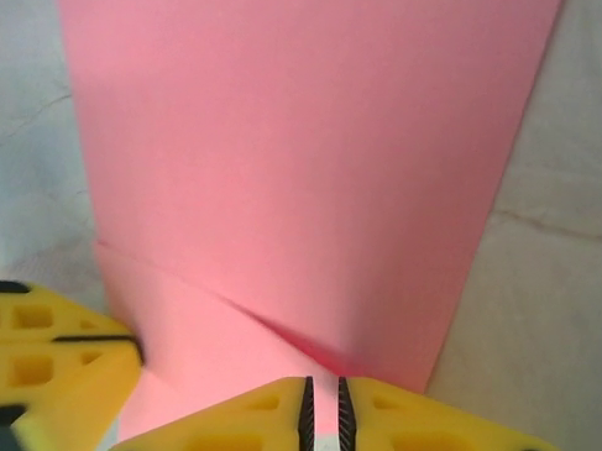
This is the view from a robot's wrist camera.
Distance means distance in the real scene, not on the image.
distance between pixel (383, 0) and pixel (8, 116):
12.9 centimeters
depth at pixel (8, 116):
14.9 centimeters
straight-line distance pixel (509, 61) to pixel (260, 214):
5.5 centimeters
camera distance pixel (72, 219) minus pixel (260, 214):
4.9 centimeters
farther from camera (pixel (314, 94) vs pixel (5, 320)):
pixel (5, 320)
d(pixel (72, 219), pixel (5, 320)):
3.3 centimeters
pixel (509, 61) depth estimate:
6.1 centimeters
